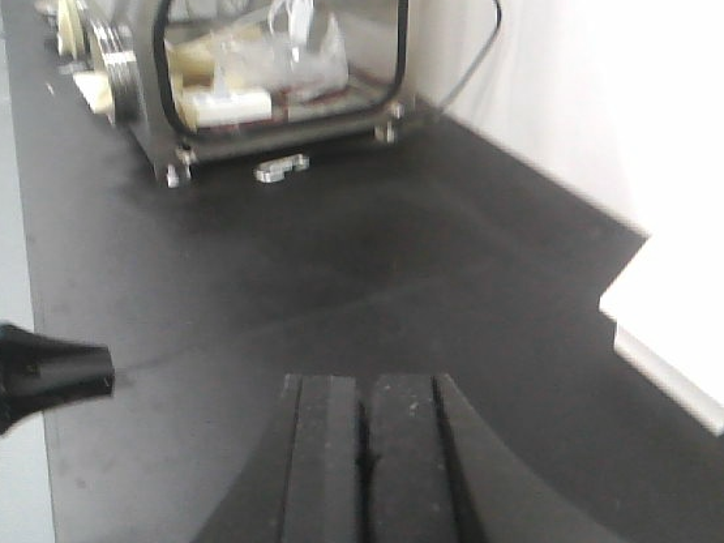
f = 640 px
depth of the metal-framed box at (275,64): 0.981 m
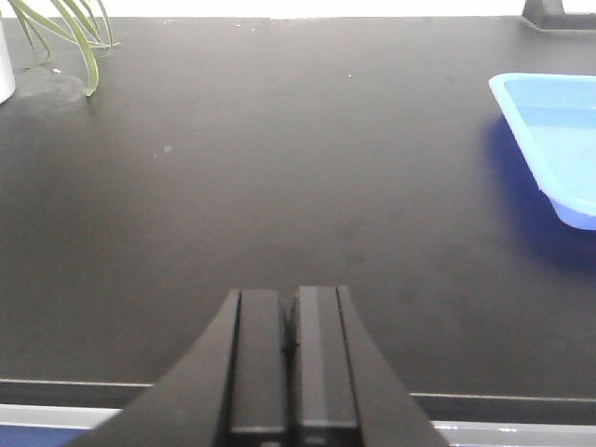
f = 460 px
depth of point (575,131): 0.448 m
